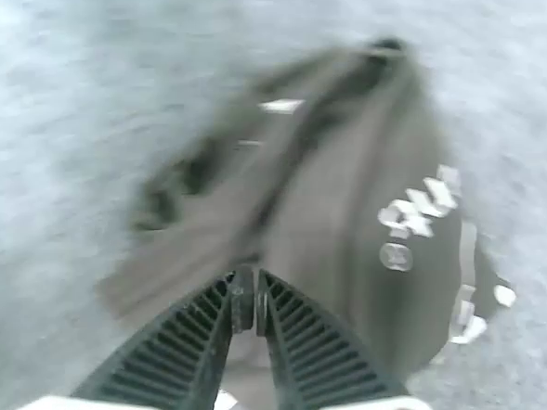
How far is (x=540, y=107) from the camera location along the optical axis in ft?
0.701

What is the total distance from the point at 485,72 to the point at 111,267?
0.683ft

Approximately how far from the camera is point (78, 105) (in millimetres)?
193

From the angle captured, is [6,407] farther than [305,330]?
Yes

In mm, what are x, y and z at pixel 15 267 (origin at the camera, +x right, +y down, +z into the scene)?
(-123, 30, 203)

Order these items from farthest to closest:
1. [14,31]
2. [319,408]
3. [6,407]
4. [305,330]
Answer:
[6,407]
[14,31]
[305,330]
[319,408]

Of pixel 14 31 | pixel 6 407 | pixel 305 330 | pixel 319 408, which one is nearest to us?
pixel 319 408

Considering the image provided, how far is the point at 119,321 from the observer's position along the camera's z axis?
0.694 feet

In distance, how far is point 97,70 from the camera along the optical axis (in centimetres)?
19.2

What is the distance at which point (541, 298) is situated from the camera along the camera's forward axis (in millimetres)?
233

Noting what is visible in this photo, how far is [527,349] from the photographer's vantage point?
0.781ft

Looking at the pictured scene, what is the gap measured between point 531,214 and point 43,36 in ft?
0.838

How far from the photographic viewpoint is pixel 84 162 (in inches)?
7.80

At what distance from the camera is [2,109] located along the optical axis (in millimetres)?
191

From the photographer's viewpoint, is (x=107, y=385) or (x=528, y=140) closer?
(x=107, y=385)

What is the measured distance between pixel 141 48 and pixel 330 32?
0.087 m

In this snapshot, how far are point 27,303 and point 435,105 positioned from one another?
223 mm

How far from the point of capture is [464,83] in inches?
8.18

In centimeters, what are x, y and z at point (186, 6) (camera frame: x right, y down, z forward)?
(-3.9, -8.8, 19.0)

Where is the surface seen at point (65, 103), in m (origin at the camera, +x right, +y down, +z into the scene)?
(-0.094, -0.046, 0.193)

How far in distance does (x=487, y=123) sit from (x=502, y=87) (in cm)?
1.9

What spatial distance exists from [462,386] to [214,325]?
0.197m
